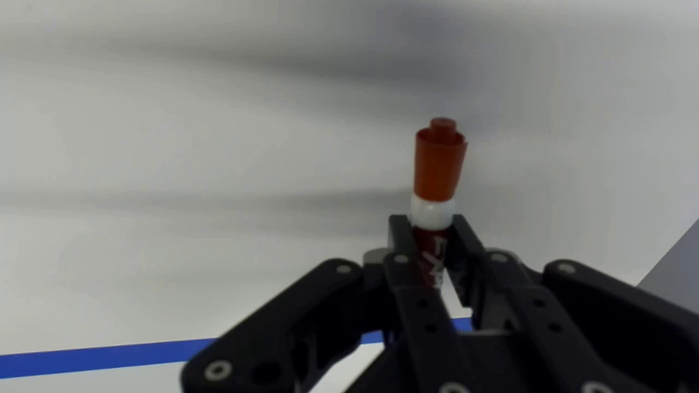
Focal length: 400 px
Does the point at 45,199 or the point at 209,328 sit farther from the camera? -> the point at 209,328
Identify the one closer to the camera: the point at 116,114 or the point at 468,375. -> the point at 468,375
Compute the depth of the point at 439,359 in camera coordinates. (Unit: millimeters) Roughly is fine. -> 77 mm
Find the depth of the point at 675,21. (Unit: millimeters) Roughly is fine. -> 184 mm
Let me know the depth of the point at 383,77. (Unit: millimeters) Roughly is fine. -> 170 mm
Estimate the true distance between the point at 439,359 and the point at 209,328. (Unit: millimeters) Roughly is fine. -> 207 mm
